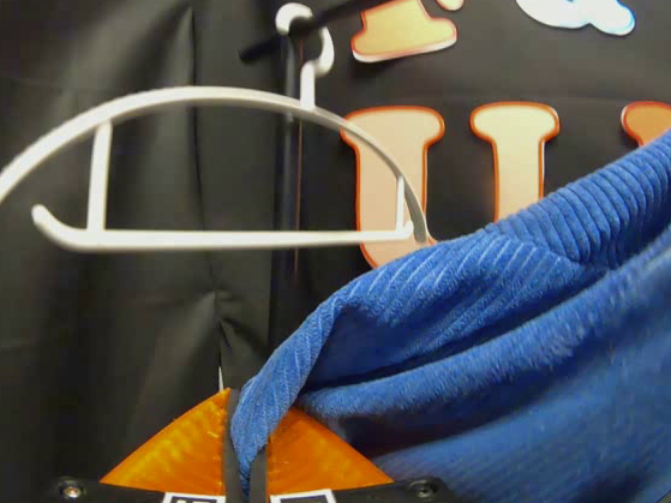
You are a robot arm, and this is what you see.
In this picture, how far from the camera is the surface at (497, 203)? 0.528 metres
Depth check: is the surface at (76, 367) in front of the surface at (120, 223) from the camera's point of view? yep
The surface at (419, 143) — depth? 0.549 metres
